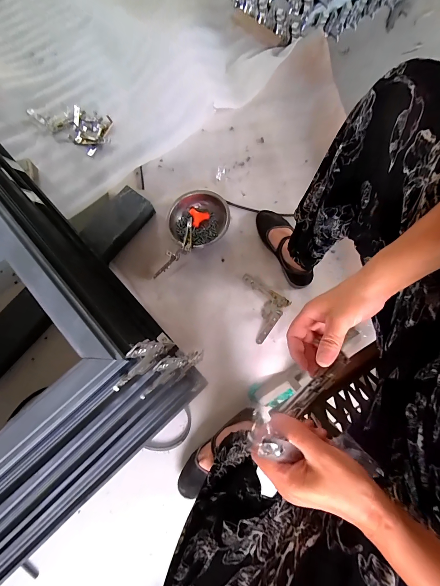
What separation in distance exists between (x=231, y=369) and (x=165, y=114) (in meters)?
0.880

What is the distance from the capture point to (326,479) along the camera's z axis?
25.9 centimetres

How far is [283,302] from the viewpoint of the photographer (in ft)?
2.576

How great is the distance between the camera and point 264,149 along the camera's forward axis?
930 mm

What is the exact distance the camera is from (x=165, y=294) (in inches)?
31.49

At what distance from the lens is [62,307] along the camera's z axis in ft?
1.208

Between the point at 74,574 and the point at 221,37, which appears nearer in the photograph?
the point at 74,574

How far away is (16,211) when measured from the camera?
0.458 m

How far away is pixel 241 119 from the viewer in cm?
96.5

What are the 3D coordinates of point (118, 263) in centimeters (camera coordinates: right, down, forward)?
(-31.0, -9.0, 86.1)

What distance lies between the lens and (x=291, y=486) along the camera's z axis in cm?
26.8

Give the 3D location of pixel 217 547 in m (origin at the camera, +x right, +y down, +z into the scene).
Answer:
(-0.003, 0.316, 0.351)

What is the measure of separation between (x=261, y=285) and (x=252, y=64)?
85.9cm

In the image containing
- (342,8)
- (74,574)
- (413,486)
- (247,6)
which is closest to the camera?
(413,486)

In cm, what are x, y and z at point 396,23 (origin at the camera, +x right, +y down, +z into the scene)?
(65.8, -100.5, 105.6)

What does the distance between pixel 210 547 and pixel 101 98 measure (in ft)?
3.986

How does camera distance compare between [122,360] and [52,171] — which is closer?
[122,360]

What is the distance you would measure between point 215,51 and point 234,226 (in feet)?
2.329

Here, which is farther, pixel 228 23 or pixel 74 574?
pixel 228 23

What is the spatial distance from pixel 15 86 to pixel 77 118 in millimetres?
280

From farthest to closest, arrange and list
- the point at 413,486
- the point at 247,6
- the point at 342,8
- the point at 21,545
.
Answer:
the point at 247,6, the point at 342,8, the point at 21,545, the point at 413,486

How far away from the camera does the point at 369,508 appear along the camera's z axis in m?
0.251

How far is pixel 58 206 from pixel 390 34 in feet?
4.383
